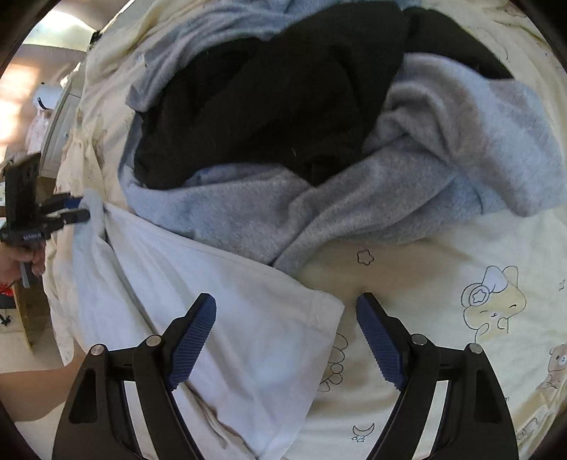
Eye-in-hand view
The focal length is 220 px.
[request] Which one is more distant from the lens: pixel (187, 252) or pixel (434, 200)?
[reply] pixel (187, 252)
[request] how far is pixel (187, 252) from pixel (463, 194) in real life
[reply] 16.0 centimetres
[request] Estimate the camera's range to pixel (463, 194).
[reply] 6.9 centimetres
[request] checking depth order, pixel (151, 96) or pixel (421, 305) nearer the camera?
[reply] pixel (421, 305)
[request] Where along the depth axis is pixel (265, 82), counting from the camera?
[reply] 8.6 centimetres
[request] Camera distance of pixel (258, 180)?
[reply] 10.7 centimetres
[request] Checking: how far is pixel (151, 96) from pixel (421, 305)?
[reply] 22.7 centimetres
